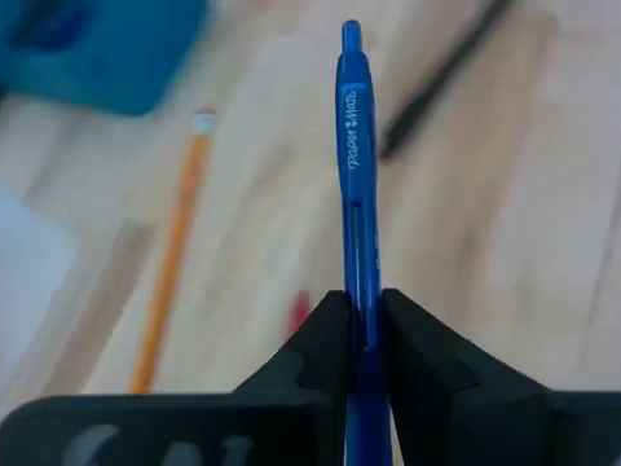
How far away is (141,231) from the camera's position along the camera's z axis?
252mm

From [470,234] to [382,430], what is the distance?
0.120 m

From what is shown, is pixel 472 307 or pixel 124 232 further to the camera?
pixel 124 232

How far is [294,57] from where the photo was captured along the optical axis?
0.861 feet

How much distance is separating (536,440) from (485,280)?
0.148m

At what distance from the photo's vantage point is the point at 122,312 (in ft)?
0.771

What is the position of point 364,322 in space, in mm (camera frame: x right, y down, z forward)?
(12, 20, 93)

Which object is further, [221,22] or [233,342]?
[221,22]

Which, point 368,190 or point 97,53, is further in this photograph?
point 97,53

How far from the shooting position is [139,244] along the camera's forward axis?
0.249m

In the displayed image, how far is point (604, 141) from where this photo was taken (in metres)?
0.182

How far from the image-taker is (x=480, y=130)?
0.669ft

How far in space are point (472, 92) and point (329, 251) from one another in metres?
0.110

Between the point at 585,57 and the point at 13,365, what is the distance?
350mm

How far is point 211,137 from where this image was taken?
0.855 ft

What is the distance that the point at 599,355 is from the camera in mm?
155

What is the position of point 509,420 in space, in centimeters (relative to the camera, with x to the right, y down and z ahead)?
(2.2, 2.1, 4.6)

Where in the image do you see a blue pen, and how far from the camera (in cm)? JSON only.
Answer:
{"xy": [353, 154], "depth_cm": 9.7}
